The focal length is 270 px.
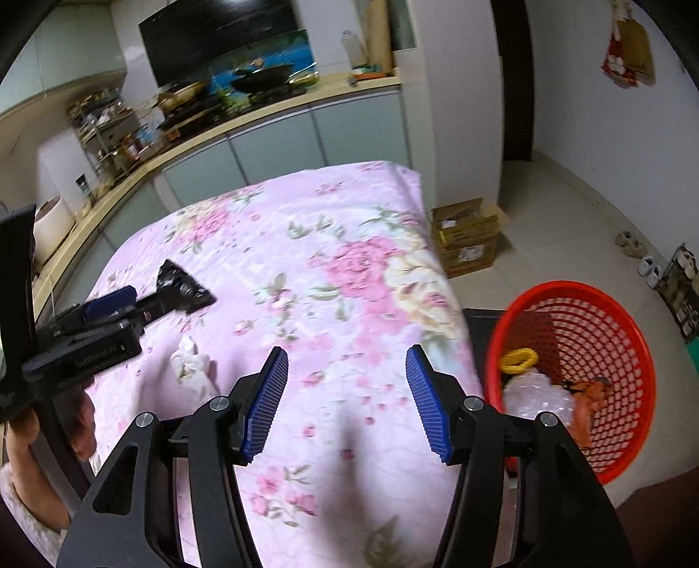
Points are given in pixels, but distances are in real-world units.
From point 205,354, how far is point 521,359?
0.313m

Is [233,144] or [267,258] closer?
[267,258]

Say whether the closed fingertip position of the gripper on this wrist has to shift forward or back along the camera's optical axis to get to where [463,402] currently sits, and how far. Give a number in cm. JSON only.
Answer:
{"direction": "back", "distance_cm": 5.4}

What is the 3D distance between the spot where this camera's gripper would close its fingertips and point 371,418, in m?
0.065

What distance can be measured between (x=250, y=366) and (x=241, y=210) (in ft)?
0.951

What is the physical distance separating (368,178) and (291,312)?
26.0 cm

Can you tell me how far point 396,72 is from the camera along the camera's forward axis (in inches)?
32.48

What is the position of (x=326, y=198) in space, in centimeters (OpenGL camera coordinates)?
(-2.9, 12.8, -37.4)

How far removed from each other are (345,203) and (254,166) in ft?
2.932

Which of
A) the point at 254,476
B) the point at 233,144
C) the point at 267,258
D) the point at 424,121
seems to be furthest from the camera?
the point at 233,144

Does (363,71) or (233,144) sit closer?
(233,144)

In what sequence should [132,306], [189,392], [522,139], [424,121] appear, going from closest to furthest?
1. [132,306]
2. [189,392]
3. [424,121]
4. [522,139]

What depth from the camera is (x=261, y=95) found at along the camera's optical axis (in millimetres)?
1030

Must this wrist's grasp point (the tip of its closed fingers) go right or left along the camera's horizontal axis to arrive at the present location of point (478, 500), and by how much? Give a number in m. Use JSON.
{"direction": "right", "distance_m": 0.028}

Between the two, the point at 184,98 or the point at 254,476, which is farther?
the point at 184,98

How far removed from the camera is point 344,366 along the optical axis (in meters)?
0.198

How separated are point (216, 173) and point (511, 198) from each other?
166.9 centimetres

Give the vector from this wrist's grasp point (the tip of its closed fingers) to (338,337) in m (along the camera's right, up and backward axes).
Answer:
(-0.008, -0.004, -0.086)

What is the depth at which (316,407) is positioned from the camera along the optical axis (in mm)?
179

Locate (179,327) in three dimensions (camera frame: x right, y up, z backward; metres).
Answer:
(-0.195, -0.047, -0.268)

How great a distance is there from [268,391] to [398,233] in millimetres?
237

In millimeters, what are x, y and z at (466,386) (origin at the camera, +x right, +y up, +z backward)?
(86, -71, -171)

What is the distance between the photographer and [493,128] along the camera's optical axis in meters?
0.782

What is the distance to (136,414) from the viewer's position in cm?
19.6

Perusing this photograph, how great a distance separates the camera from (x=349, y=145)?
105.0 centimetres

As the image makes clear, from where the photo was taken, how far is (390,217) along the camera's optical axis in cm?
31.0

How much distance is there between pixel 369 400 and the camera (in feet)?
0.574
